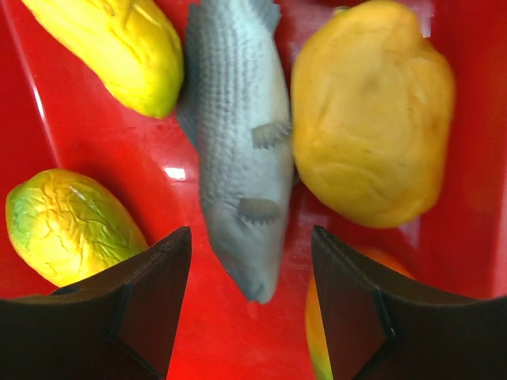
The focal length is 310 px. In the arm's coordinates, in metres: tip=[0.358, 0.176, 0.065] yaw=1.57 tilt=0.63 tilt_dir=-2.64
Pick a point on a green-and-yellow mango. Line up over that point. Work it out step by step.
Green-and-yellow mango: at (67, 226)
Spot straight below the gripper: (250, 233)
Error right in the picture ≈ -0.111 m
Error up in the picture ≈ -0.009 m, after correcting for the viewing angle (in raw pixels, the point is above the landing spot)
Picture right, in the arm's axes = (cos(yaw), sin(yaw)) = (cos(1.57), sin(1.57)) = (0.001, 1.000)
Picture up, in the arm's axes = (-sin(yaw), cos(yaw)) = (-1.000, 0.001)
Move = error right · picture right + error up · picture up = -0.111 · (0.001, 1.000) + (-0.009) · (-1.000, 0.001) = (0.009, -0.111) m
New position = tip + move = (0.358, 0.176) + (0.009, -0.111) = (0.367, 0.065) m
Length of the move = √(0.009² + (-0.111)²) = 0.111 m
Lined up before moving (within 0.02 m)? 0.111 ≥ 0.02, so no
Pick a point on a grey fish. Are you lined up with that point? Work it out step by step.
Grey fish: at (238, 158)
Spot straight below the gripper: (250, 233)
Error right in the picture ≈ -0.008 m
Error up in the picture ≈ 0.035 m
Picture right, in the arm's axes = (cos(yaw), sin(yaw)) = (cos(1.57), sin(1.57)) = (0.001, 1.000)
Picture up, in the arm's axes = (-sin(yaw), cos(yaw)) = (-1.000, 0.001)
Move = error right · picture right + error up · picture up = -0.008 · (0.001, 1.000) + 0.035 · (-1.000, 0.001) = (-0.035, -0.008) m
New position = tip + move = (0.358, 0.176) + (-0.035, -0.008) = (0.323, 0.168) m
Length of the move = √((-0.035)² + (-0.008)²) = 0.036 m
Lined up (within 0.02 m)? 0.036 ≥ 0.02, so no
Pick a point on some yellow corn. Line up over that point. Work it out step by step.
Yellow corn: at (111, 47)
Spot straight below the gripper: (250, 233)
Error right in the picture ≈ -0.068 m
Error up in the picture ≈ 0.085 m
Picture right, in the arm's axes = (cos(yaw), sin(yaw)) = (cos(1.57), sin(1.57)) = (0.001, 1.000)
Picture up, in the arm's axes = (-sin(yaw), cos(yaw)) = (-1.000, 0.001)
Move = error right · picture right + error up · picture up = -0.068 · (0.001, 1.000) + 0.085 · (-1.000, 0.001) = (-0.085, -0.068) m
New position = tip + move = (0.358, 0.176) + (-0.085, -0.068) = (0.273, 0.108) m
Length of the move = √((-0.085)² + (-0.068)²) = 0.109 m
Lined up before moving (within 0.02 m)? 0.109 ≥ 0.02, so no
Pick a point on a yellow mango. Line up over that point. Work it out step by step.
Yellow mango: at (372, 119)
Spot straight below the gripper: (250, 233)
Error right in the picture ≈ 0.049 m
Error up in the picture ≈ 0.056 m
Picture right, in the arm's axes = (cos(yaw), sin(yaw)) = (cos(1.57), sin(1.57)) = (0.001, 1.000)
Picture up, in the arm's axes = (-sin(yaw), cos(yaw)) = (-1.000, 0.001)
Move = error right · picture right + error up · picture up = 0.049 · (0.001, 1.000) + 0.056 · (-1.000, 0.001) = (-0.056, 0.049) m
New position = tip + move = (0.358, 0.176) + (-0.056, 0.049) = (0.302, 0.225) m
Length of the move = √((-0.056)² + 0.049²) = 0.074 m
Lined up before moving (within 0.02 m)? 0.074 ≥ 0.02, so no
